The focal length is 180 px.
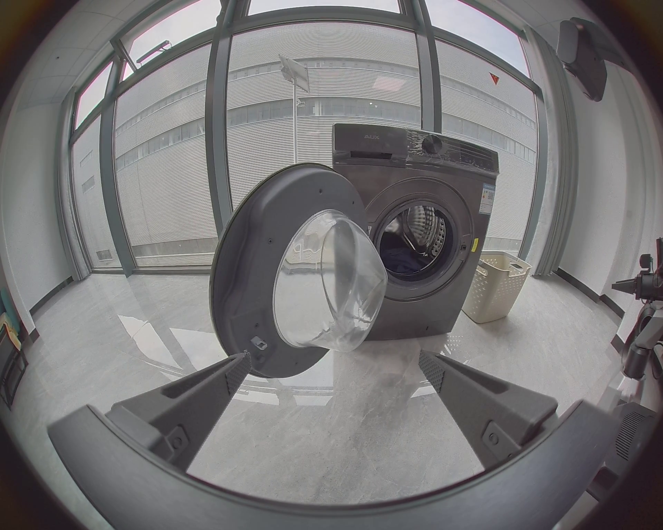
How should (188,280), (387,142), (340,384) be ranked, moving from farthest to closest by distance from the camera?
1. (188,280)
2. (340,384)
3. (387,142)

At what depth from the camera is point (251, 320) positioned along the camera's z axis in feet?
0.742

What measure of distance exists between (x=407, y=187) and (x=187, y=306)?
1373 millimetres

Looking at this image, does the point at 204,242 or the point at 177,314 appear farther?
the point at 204,242

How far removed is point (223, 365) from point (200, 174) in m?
1.538

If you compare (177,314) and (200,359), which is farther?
(177,314)

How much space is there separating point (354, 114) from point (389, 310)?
1233 millimetres

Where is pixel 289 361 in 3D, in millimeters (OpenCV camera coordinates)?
(-81, 189, 314)

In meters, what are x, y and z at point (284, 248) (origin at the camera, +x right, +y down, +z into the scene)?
(-0.067, -0.022, 0.248)

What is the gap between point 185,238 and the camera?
1296 millimetres

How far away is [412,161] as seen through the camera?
45.2 centimetres

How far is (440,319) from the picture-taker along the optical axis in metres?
0.721

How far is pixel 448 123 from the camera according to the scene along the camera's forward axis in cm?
93.3

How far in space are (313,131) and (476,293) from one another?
4.627 feet

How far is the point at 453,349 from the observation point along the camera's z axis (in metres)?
0.687

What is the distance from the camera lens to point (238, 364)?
0.268 feet

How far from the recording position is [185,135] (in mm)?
921

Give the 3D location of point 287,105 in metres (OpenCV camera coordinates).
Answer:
(-0.291, -1.072, 0.938)

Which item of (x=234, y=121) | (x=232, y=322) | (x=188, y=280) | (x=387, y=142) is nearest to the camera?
(x=232, y=322)

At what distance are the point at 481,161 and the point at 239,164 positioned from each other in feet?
4.572

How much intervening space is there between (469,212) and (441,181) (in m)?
0.165

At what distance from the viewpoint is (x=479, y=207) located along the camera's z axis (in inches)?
19.80

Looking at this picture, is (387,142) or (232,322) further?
(387,142)
